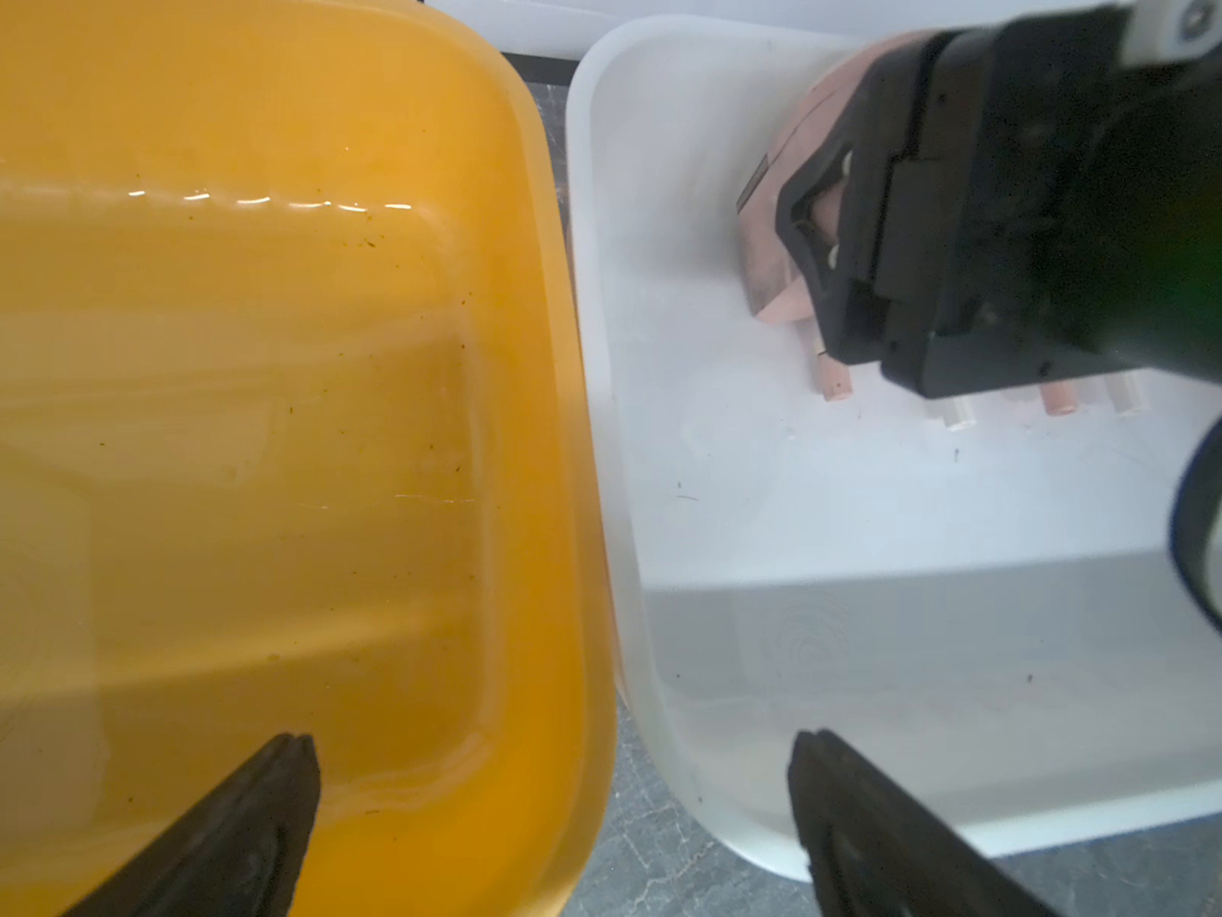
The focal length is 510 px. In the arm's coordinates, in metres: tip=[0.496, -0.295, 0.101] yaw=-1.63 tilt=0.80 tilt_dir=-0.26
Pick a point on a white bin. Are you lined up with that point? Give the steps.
White bin: at (884, 578)
Spot straight below the gripper: (501, 702)
Offset right in the picture: about 0.161 m
Offset up in the picture: about 0.042 m
Picture right, in the arm's axes = (cos(yaw), sin(yaw)) = (cos(-1.63), sin(-1.63)) = (-0.059, -0.998)
Picture up, in the arm's axes = (-sin(yaw), cos(yaw)) = (0.998, -0.059)
Move = offset right * picture right + offset up * picture up = 0.161 * (-0.059, -0.998) + 0.042 * (0.998, -0.059) = (0.032, -0.163) m
Goal = tip + move = (0.496, -0.295) + (0.032, -0.163) = (0.528, -0.458) m
Distance to move = sqrt(0.032^2 + (-0.163)^2) = 0.166 m
Lined up (within 0.02 m)? 0.166 >= 0.02, so no
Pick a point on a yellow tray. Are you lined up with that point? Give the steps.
Yellow tray: at (211, 482)
Spot straight below the gripper: (501, 702)
Offset right in the picture: about -0.102 m
Offset up in the picture: about 0.067 m
Picture right, in the arm's axes = (cos(yaw), sin(yaw)) = (cos(-1.63), sin(-1.63)) = (-0.059, -0.998)
Picture up, in the arm's axes = (-sin(yaw), cos(yaw)) = (0.998, -0.059)
Move = offset right * picture right + offset up * picture up = -0.102 * (-0.059, -0.998) + 0.067 * (0.998, -0.059) = (0.073, 0.098) m
Goal = tip + move = (0.496, -0.295) + (0.073, 0.098) = (0.569, -0.197) m
Distance to move = sqrt(0.073^2 + 0.098^2) = 0.122 m
Lined up (within 0.02 m)? 0.122 >= 0.02, so no
